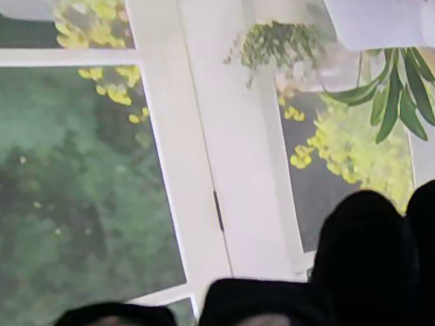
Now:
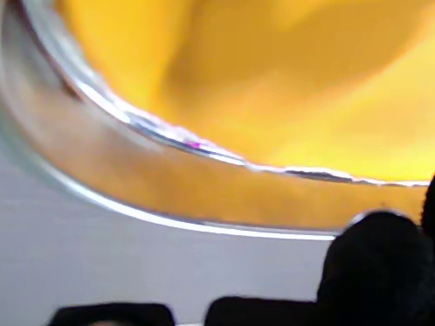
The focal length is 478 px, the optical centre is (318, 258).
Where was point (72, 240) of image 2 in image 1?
out of view
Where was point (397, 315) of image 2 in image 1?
moved
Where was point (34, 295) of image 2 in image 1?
out of view
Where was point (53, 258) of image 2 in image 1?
out of view
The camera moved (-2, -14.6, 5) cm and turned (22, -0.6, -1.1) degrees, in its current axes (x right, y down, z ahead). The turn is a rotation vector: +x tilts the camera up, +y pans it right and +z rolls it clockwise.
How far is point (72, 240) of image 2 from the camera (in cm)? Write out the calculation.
Match in image 1: out of view, so can't triangulate
Depth ≈ 16.8 cm
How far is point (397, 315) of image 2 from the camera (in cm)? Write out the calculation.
Match in image 1: it moved, so can't triangulate
Depth ≈ 7.9 cm
